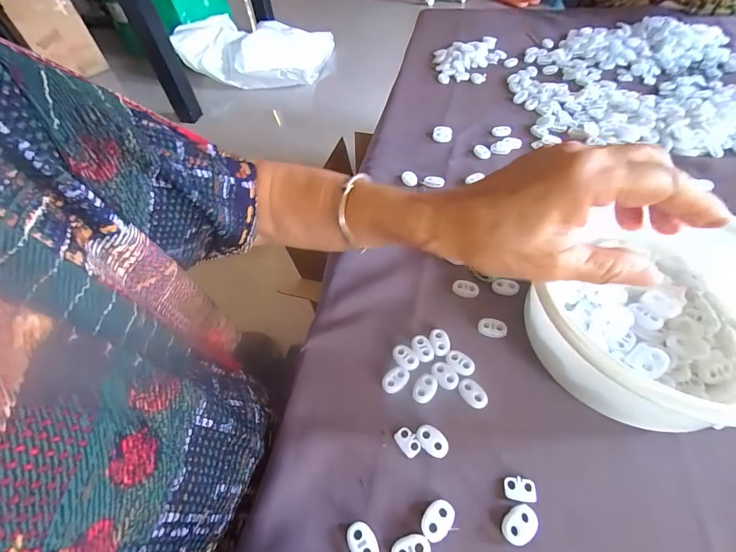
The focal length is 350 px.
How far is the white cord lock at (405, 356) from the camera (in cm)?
27.7
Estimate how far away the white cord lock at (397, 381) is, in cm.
26.8
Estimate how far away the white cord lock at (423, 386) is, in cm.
26.3
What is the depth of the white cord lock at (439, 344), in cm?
28.3
